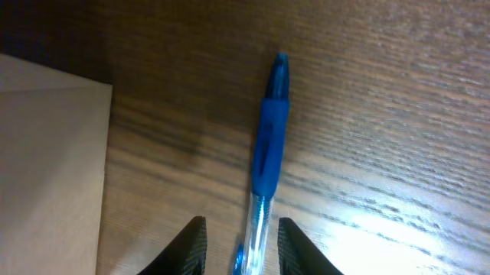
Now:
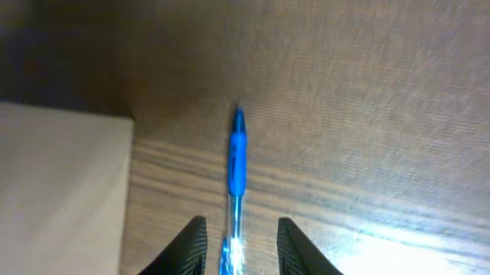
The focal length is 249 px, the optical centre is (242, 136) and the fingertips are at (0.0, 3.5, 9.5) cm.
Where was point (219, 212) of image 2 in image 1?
[233, 210]
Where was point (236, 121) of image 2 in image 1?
[275, 76]
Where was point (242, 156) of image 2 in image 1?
[279, 139]
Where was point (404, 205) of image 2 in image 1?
out of view
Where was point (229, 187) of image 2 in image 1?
[253, 183]
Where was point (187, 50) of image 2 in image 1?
out of view
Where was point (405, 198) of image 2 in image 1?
out of view
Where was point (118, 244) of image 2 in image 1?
[95, 237]
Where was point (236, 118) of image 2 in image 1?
[276, 72]
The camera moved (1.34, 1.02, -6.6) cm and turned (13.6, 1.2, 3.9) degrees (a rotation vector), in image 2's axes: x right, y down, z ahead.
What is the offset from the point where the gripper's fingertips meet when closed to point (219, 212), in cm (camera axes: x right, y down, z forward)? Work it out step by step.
In image 1: (233, 210)
Lens distortion: small
With the camera's turn undone = (233, 210) rotated by (-13.6, -1.2, -3.9) degrees = (234, 281)
Disparity in y = 281 − 212 = 69 px
Pixels from centre = 281 − 136 = 145 px
Depth = (focal length × move down − pixels from centre × move ahead) / disparity = (249 × 1.02 − 145 × (-6.6)) / 69 = (253.98 − (-957)) / 69 = 1210.98 / 69 = 17.6 cm
Right of the camera = (x − centre x) × depth / focal length = (219 − 242) × 17.6 / 249 = -1.6 cm
Down from the camera = (y − centre y) × depth / focal length = (212 − 136) × 17.6 / 249 = 5.4 cm
Offset = (right, down, depth) − fingertips = (-1.6, 5.4, 17.6) − (0.0, 3.5, 9.5) = (-1.6, 1.9, 8.1) cm
Is that point where the fingertips would close? no
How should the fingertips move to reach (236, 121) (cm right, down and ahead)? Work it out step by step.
In image 1: (275, 76)
Lens distortion: small
With the camera's turn undone = (275, 76) rotated by (-13.6, -1.2, -3.9) degrees = (267, 134)
Disparity in x = 267 − 236 = 31 px
Pixels from centre = 267 − 242 = 25 px
Depth = (focal length × move right − pixels from centre × move ahead) / disparity = (249 × 1.34 − 25 × (-6.6)) / 31 = (333.66 − (-165)) / 31 = 498.66 / 31 = 16.1 cm
Right of the camera = (x − centre x) × depth / focal length = (236 − 242) × 16.1 / 249 = -0.4 cm
Down from the camera = (y − centre y) × depth / focal length = (121 − 136) × 16.1 / 249 = -1.0 cm
Offset = (right, down, depth) − fingertips = (-0.4, -1.0, 16.1) − (0.0, 3.5, 9.5) = (-0.4, -4.5, 6.6) cm
Is that point where the fingertips would close? no
